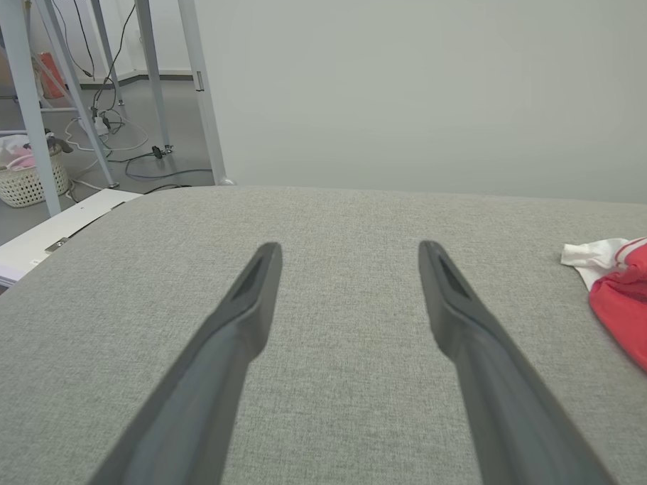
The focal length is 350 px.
1. What's the camera-distance offset of the spot at pixel (52, 102) beyond the spot at pixel (610, 171) (metres)? Digits only.
1.692
2. Quick one: the spot at pixel (139, 169) or the spot at pixel (240, 45), which is farther out from the camera?
spot at pixel (139, 169)
3. Any idea how far the spot at pixel (139, 169) is from the spot at pixel (474, 167) (metres)? Digits only.
1.304
4. What distance is the spot at pixel (474, 167) from the camera at (metres)? Digits only.
0.620
